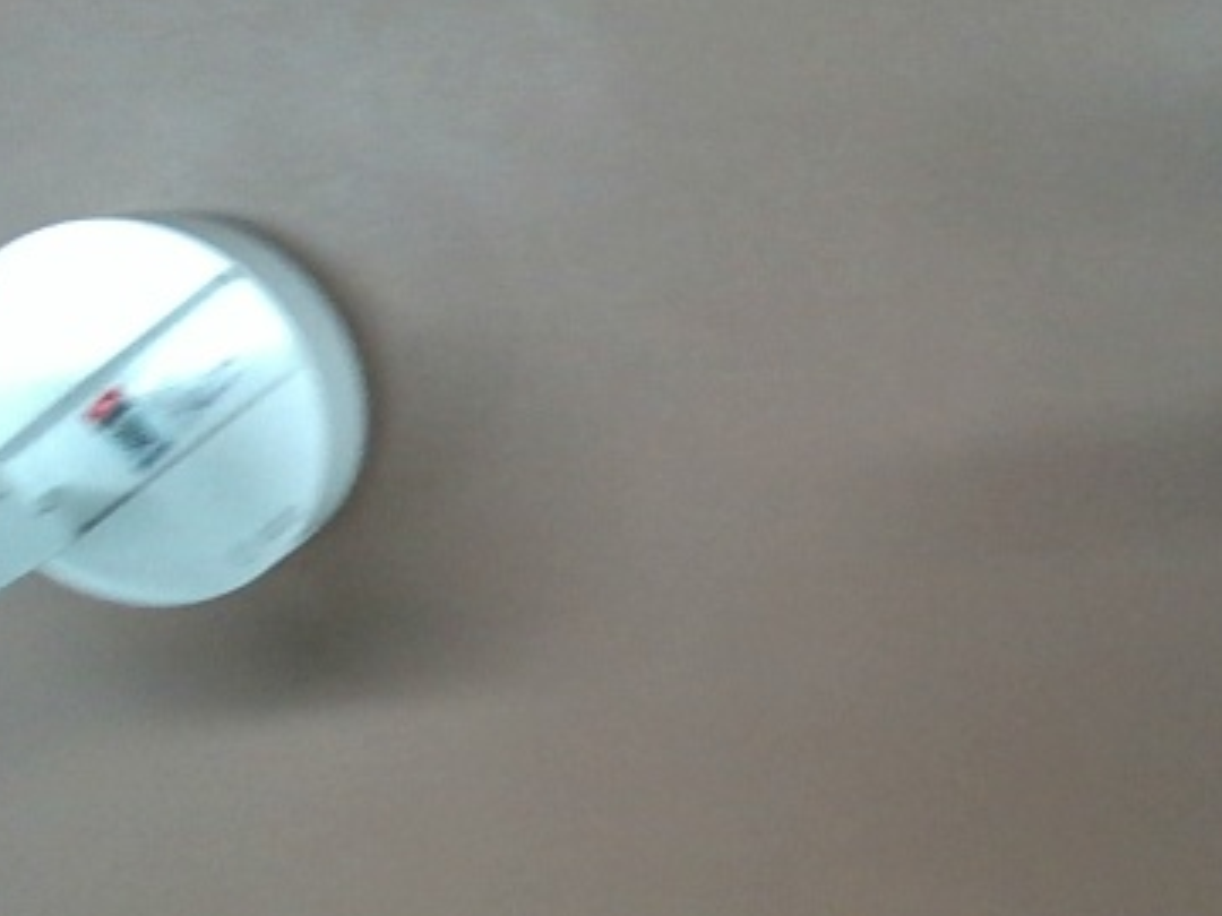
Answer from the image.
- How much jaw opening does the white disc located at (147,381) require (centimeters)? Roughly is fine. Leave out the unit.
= 12
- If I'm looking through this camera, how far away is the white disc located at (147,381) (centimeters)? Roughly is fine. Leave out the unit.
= 40
